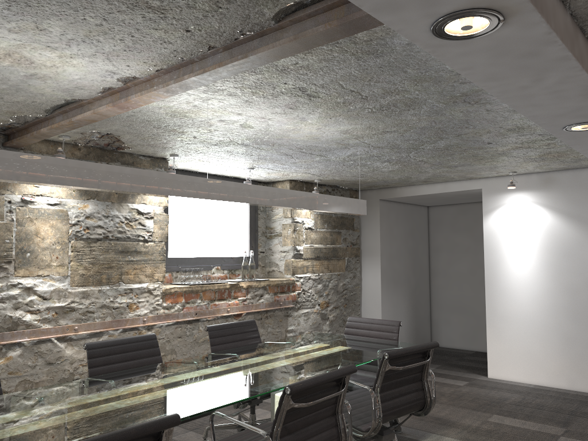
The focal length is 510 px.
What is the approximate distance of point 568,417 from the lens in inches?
162

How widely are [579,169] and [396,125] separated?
275cm

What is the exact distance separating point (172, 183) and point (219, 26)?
92 cm

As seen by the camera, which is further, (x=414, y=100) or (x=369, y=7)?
(x=414, y=100)

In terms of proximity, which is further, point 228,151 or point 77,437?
point 228,151

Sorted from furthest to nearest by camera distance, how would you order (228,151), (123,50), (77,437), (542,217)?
1. (542,217)
2. (228,151)
3. (123,50)
4. (77,437)

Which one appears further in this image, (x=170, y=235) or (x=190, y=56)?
(x=170, y=235)

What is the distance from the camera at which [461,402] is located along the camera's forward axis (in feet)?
14.9

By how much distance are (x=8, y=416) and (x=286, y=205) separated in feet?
5.86

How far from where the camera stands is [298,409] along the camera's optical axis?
6.89 feet

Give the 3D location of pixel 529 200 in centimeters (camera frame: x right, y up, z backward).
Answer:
(243, 21, -525)

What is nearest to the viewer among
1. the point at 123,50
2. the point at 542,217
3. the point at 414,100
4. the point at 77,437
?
the point at 77,437

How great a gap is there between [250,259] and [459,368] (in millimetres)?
2789

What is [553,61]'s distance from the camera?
5.90ft

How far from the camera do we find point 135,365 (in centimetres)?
308

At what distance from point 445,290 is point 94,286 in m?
5.02

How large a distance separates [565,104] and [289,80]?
49.8 inches

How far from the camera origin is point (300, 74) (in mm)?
2311

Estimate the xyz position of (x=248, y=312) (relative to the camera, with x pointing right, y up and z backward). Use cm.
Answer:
(-44, -89, -494)

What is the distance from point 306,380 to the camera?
6.67 feet

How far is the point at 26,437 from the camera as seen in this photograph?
1770mm

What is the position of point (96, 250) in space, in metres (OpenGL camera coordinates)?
(-1.48, -0.22, -3.80)

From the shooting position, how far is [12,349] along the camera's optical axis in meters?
3.33
